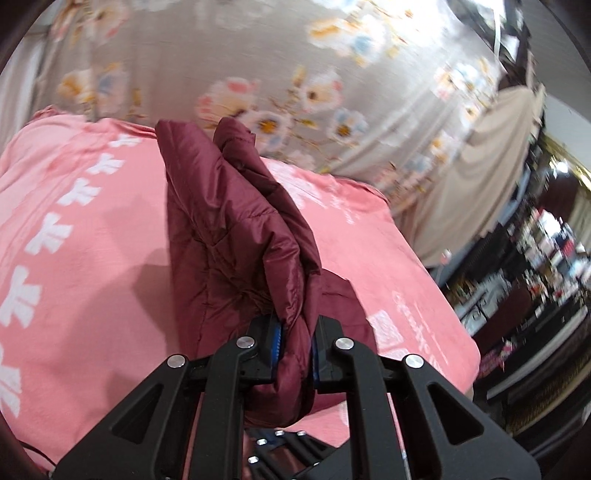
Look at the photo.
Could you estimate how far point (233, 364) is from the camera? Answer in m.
about 0.07 m
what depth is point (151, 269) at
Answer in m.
about 0.32 m
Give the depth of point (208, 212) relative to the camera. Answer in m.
about 0.11 m
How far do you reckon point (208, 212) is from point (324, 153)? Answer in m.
about 0.85 m
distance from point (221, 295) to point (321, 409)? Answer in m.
about 0.25 m
